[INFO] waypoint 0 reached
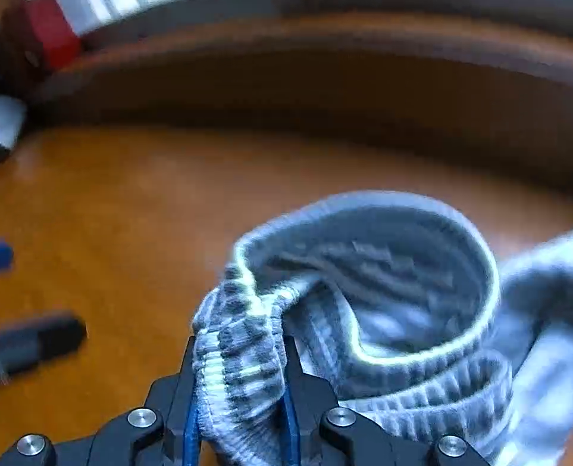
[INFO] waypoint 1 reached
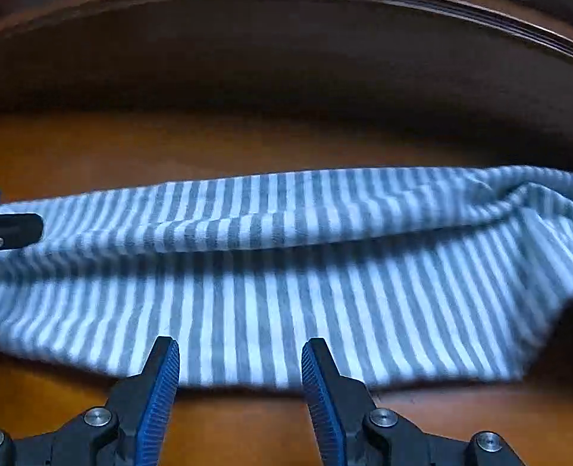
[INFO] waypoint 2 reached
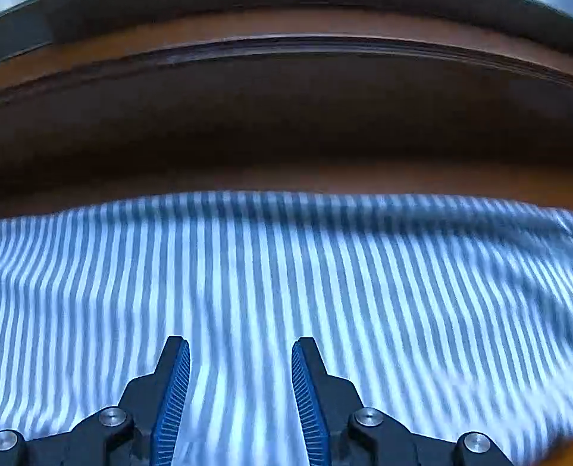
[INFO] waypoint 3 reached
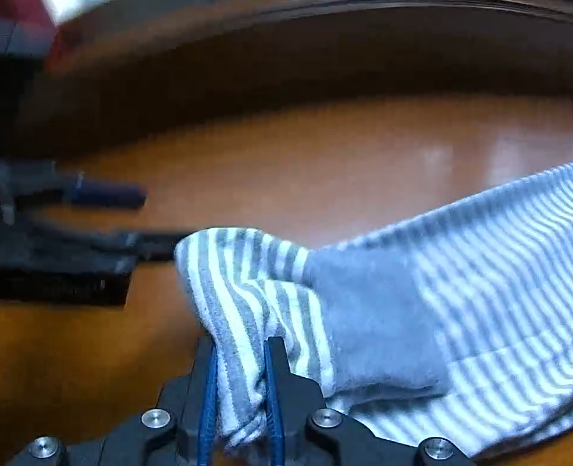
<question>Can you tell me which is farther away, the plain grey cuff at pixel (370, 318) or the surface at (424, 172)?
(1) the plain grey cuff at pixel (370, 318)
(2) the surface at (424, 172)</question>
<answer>(2)</answer>
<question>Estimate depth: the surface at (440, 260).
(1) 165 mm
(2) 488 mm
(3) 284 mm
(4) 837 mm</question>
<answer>(1)</answer>
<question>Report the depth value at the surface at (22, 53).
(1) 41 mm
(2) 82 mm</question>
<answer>(2)</answer>
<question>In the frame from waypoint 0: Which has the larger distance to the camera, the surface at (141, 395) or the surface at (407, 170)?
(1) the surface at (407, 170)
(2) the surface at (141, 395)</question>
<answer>(1)</answer>
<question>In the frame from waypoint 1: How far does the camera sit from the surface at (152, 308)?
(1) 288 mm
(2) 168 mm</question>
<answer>(2)</answer>
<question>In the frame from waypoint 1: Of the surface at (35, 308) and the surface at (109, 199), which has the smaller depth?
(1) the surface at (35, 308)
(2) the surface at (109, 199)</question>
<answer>(1)</answer>
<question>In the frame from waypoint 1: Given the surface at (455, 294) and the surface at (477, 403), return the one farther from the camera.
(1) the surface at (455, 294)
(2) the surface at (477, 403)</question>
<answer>(1)</answer>
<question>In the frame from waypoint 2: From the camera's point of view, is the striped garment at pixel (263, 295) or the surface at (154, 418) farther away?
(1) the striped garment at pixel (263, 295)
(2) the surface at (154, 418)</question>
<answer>(1)</answer>
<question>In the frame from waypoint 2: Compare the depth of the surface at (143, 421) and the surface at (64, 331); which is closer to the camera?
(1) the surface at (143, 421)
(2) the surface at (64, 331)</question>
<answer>(1)</answer>
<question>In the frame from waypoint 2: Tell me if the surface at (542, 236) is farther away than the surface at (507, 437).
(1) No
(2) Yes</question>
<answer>(2)</answer>
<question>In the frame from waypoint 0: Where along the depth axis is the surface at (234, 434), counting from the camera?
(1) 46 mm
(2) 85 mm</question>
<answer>(2)</answer>
